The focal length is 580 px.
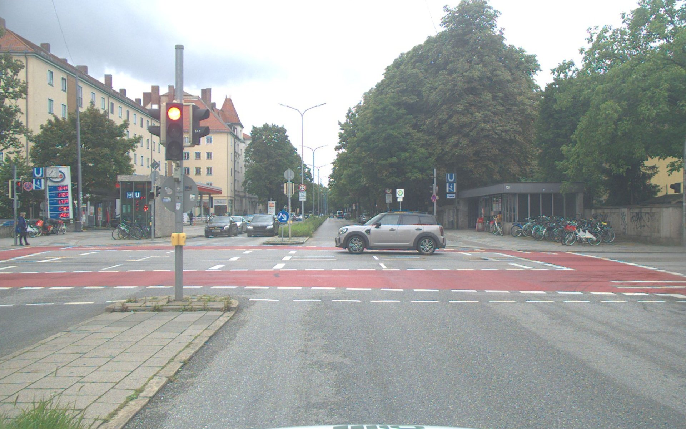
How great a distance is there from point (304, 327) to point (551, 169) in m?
36.0

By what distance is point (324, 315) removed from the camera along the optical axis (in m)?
8.75

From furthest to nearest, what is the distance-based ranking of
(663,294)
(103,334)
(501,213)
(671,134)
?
(501,213), (671,134), (663,294), (103,334)

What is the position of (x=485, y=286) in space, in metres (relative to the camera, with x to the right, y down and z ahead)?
(2.89, 1.53, 12.18)

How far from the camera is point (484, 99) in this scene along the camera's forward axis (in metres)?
45.5

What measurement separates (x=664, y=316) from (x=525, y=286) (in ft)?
11.3

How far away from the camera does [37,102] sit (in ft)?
187

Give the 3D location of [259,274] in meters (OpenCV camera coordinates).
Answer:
(-2.24, 1.53, 14.60)

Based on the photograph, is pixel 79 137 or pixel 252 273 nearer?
pixel 252 273

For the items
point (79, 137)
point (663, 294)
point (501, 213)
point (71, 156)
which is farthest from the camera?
point (71, 156)

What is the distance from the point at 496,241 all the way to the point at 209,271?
61.8 ft

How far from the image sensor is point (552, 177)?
132ft

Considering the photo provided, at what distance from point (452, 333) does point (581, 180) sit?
31.6 m

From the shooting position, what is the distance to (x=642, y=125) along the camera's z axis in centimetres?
2780

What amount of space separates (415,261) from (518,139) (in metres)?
31.2

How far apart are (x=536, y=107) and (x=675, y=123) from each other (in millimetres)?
20325

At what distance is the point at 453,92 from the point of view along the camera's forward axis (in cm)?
4649

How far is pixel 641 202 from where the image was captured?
29.5 metres

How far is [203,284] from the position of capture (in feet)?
41.4

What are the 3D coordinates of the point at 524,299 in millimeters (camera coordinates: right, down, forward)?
(3171, 1520, 10388)

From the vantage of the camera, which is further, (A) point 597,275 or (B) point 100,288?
(A) point 597,275

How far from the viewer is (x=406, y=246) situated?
2175cm

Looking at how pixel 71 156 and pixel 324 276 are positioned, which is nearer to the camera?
pixel 324 276
